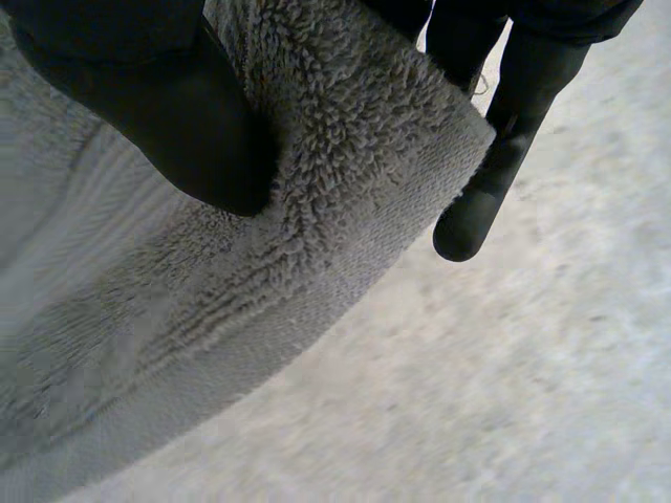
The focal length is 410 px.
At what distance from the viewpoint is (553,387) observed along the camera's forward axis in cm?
62.0

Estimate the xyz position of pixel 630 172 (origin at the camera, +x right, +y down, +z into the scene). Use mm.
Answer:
(521, -132, 714)

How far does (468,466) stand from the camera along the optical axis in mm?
565

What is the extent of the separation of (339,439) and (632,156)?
2.256ft

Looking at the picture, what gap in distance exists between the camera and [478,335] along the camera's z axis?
596 millimetres

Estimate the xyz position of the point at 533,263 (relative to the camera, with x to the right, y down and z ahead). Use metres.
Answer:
(0.313, 0.024, 0.639)

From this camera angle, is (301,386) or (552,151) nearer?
(301,386)

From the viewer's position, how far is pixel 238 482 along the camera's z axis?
476 mm

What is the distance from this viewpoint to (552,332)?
63.3 cm

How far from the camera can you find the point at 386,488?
1.728 feet

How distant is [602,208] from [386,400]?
0.486 metres

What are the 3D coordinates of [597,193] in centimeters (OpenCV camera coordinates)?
(44.1, -9.1, 68.2)

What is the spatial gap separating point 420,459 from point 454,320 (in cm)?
19.2

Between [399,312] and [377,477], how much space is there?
212 mm

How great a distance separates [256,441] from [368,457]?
0.481ft

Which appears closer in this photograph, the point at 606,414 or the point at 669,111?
the point at 606,414

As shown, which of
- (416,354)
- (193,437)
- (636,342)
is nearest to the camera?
(193,437)

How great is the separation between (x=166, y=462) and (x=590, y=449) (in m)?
0.607

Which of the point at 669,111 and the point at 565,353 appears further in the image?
the point at 669,111

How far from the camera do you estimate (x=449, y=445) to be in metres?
0.560

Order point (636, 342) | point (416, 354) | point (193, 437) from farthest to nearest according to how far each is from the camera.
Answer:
point (636, 342), point (416, 354), point (193, 437)

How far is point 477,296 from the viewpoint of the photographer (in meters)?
0.604

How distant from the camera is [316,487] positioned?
19.75 inches
